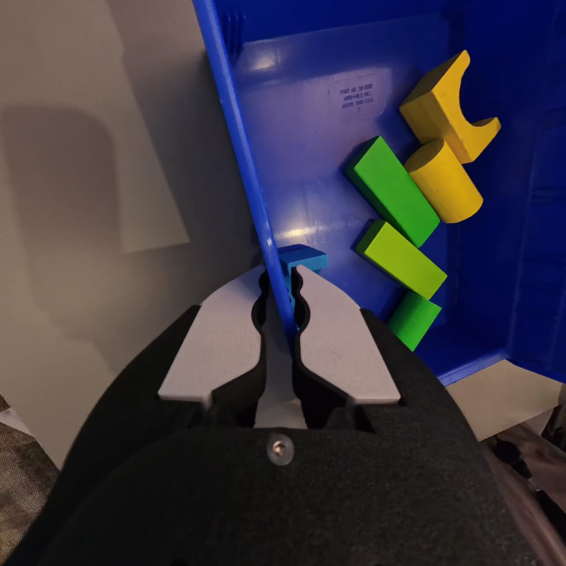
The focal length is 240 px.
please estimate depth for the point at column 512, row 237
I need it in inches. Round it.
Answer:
around 7 in
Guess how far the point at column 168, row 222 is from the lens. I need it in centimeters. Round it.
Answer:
around 16 cm
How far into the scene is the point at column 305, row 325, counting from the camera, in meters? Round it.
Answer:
around 0.09 m
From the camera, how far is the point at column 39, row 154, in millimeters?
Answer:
around 133 mm
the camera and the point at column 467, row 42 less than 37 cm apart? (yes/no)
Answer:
yes
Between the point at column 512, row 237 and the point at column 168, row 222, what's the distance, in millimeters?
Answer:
around 262 mm
